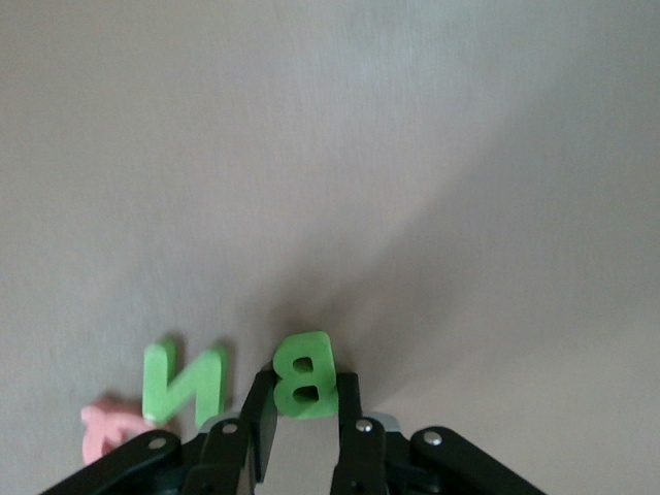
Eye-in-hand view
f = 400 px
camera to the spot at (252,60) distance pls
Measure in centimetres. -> ~14.1 cm
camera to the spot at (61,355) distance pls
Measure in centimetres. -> ~15.9 cm
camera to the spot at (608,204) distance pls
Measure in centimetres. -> ~14.6 cm
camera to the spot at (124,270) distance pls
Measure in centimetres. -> ~15.3 cm
